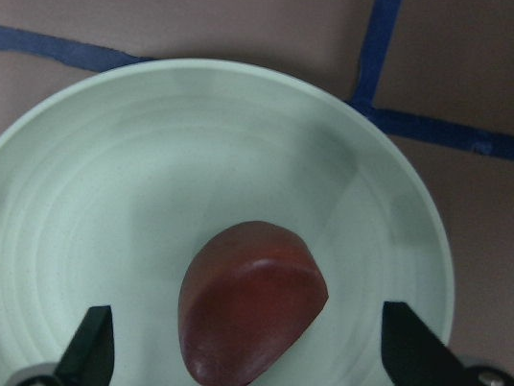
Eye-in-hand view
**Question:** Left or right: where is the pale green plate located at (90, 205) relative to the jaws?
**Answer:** Left.

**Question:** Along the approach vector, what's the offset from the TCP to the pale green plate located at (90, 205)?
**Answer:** 2.8 cm.

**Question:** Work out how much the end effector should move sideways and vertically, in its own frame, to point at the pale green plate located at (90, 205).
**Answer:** Left by 6.2 cm, then up by 3.4 cm.

